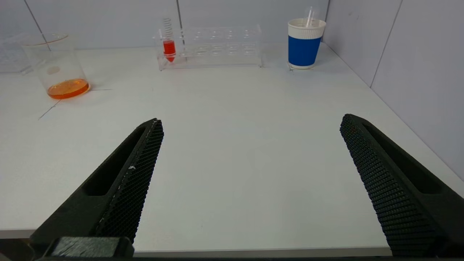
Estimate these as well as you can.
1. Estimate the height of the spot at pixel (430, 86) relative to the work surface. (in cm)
about 6.7 centimetres
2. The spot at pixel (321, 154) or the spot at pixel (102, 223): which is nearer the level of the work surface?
the spot at pixel (321, 154)
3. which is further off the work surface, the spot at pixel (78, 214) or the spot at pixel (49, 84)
the spot at pixel (78, 214)
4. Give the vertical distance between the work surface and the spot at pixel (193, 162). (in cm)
about 0.0 centimetres
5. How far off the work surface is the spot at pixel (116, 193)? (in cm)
about 15.3 centimetres
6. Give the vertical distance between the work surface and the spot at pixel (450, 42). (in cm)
about 12.1 centimetres
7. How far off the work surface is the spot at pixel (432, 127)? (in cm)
about 2.3 centimetres
